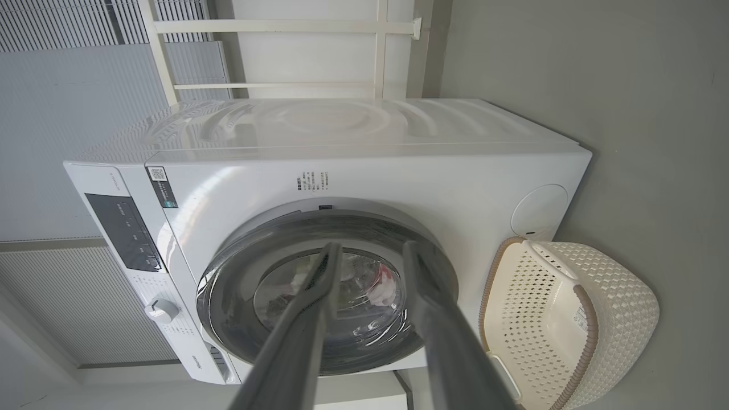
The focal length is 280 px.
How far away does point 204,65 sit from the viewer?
3.364 feet

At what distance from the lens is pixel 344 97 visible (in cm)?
112.5

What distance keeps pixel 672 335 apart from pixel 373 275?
0.467 metres

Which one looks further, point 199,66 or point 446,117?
point 199,66

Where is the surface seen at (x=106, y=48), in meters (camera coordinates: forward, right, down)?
(0.981, -0.952, -0.581)

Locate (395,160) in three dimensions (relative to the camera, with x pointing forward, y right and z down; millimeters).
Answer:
(399, 45, -64)

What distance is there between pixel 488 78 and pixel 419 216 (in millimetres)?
515

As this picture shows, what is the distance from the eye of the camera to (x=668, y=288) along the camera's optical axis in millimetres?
347

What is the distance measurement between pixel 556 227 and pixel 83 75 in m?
1.612

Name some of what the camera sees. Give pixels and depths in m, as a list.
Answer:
- ribbed wall panel (85, 73): 1.013 m

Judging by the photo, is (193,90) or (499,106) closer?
(499,106)

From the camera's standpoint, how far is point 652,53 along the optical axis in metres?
0.350

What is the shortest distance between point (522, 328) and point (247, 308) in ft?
1.785

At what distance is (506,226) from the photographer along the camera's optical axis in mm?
486

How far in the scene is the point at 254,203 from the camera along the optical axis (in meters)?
0.411

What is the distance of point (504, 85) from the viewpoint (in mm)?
672

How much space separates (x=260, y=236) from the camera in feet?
1.271

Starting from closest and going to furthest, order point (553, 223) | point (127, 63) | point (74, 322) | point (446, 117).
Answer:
point (553, 223) < point (446, 117) < point (127, 63) < point (74, 322)
